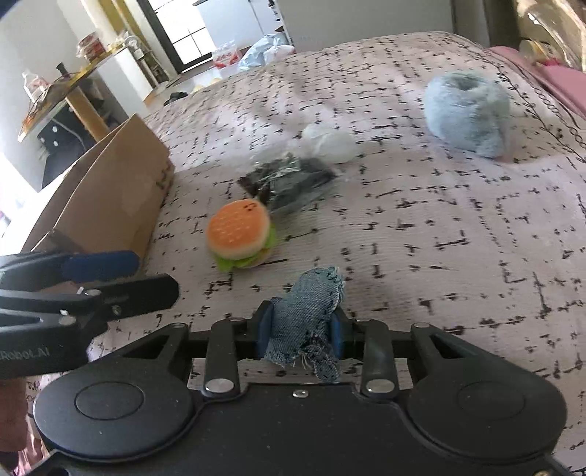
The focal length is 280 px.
So in this shot, is the fluffy blue roll at pixel column 467, row 110 right or left of the cardboard box at pixel column 104, row 204?
Right
The fluffy blue roll at pixel column 467, row 110 is where the plush hamburger at pixel column 241, row 235 has to end up. Which way does it move, left or right?
Right
Is the plush hamburger at pixel column 241, row 235 thinner than 6.2 cm in width? Return a boolean.
True
Answer down or up: on screen, which way is the plush hamburger at pixel column 241, row 235 from the fluffy blue roll at pixel column 467, row 110?
Down
If the cardboard box at pixel column 104, row 204 were slid to the fluffy blue roll at pixel column 467, row 110, which way would it move in the image, down or up?
Up
